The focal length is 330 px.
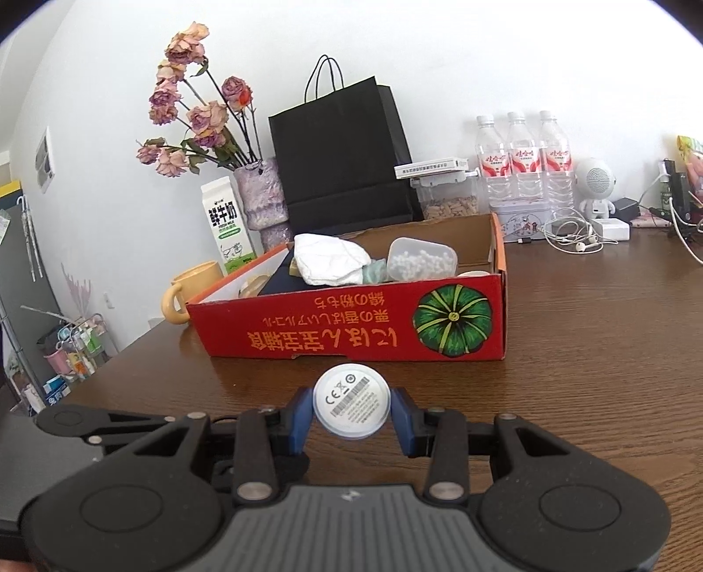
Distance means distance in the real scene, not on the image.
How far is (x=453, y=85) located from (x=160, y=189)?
936mm

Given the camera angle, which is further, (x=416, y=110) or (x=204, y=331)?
(x=416, y=110)

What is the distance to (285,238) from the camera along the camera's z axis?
70.2 cm

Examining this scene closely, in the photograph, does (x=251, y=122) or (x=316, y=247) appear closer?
(x=316, y=247)

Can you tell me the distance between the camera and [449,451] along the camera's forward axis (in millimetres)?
72

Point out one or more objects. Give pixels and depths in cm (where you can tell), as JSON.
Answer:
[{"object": "yellow mug", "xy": [187, 291]}, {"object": "milk carton", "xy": [229, 227], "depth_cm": 66.0}, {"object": "red cardboard box", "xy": [352, 326], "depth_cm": 26.6}, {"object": "round white puck", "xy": [352, 407], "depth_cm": 14.1}, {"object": "black paper bag", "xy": [343, 154], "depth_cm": 55.4}]

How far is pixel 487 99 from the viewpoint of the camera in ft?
1.62

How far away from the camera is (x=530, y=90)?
44.8 cm

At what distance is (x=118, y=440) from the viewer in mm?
121

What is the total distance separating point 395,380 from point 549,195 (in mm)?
502

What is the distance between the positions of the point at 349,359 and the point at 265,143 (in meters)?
0.65

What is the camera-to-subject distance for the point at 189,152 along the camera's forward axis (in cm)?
63.8

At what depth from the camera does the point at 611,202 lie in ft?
1.48

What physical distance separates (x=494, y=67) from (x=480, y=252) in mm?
414

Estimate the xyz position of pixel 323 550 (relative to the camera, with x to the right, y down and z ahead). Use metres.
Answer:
(-0.004, 0.036, 0.042)

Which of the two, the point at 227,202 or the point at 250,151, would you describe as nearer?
the point at 250,151

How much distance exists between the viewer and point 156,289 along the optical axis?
1143 mm

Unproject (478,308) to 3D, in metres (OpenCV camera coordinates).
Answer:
(0.089, -0.006, 0.218)
